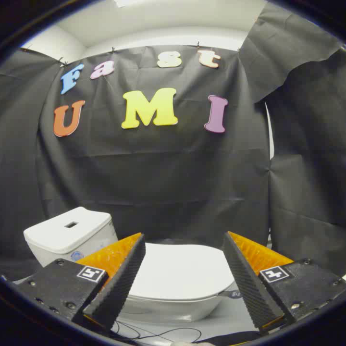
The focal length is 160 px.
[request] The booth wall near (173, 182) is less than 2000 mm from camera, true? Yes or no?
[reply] Yes.
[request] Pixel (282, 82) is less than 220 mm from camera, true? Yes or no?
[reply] No.
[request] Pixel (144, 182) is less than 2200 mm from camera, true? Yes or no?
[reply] Yes.
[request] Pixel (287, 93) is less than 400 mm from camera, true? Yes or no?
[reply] No.
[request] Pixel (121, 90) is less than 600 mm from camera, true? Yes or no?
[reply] No.
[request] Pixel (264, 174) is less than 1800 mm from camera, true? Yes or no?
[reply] Yes.
